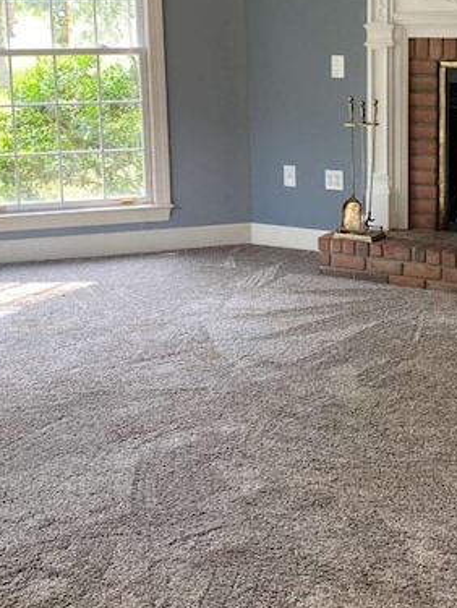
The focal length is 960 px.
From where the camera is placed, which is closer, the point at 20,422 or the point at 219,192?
the point at 20,422

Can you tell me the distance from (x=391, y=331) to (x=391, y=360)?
361 millimetres

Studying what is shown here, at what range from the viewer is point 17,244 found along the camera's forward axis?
18.5 ft

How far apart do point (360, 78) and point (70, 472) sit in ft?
9.87

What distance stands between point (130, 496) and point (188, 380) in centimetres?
90

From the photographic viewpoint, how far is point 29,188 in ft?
18.4

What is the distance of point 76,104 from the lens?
550cm

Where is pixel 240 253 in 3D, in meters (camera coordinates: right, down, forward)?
(0.07, -0.30, 5.62)

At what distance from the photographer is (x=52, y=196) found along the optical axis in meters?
5.65

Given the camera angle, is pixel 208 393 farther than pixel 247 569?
Yes

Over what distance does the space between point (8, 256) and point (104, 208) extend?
60cm

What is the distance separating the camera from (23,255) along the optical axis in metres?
5.66

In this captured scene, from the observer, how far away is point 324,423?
3301 mm

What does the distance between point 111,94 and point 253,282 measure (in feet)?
4.74

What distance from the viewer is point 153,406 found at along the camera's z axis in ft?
11.5

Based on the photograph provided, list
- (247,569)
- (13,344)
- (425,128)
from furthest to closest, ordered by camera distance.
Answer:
1. (425,128)
2. (13,344)
3. (247,569)

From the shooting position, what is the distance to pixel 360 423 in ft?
10.8

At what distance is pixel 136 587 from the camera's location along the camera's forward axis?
2458 millimetres

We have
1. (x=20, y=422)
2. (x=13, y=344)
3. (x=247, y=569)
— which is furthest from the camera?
(x=13, y=344)

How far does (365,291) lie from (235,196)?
1307 millimetres

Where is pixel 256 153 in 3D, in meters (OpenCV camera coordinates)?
(0.17, -0.90, 5.69)

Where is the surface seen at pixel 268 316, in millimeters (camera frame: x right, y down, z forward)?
(186, 55, 4461)

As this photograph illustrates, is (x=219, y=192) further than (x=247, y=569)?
Yes
